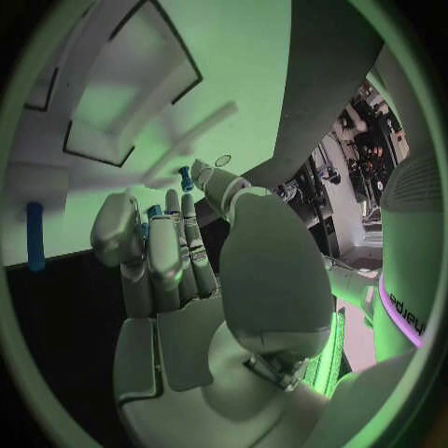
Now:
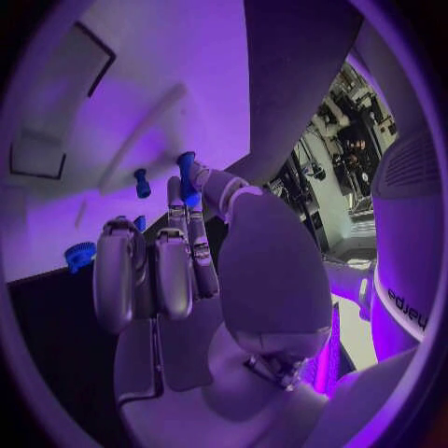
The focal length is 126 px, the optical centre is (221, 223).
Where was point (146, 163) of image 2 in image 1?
[190, 162]
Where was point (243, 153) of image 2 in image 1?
[267, 157]
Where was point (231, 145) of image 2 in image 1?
[259, 150]
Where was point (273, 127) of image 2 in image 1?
[295, 136]
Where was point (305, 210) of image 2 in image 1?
[319, 214]
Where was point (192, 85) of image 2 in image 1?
[241, 102]
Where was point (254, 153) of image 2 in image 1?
[276, 157]
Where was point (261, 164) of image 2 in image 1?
[281, 167]
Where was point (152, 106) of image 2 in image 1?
[208, 116]
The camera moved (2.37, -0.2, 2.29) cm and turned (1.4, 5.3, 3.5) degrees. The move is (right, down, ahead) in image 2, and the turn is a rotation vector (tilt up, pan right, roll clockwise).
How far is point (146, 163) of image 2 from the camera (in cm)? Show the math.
Match in image 1: (190, 162)
Lens distortion: too large to triangulate
Depth ≈ 10.1 cm
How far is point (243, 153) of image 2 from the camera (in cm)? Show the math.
Match in image 1: (267, 157)
Lens distortion: too large to triangulate
Depth ≈ 20.8 cm
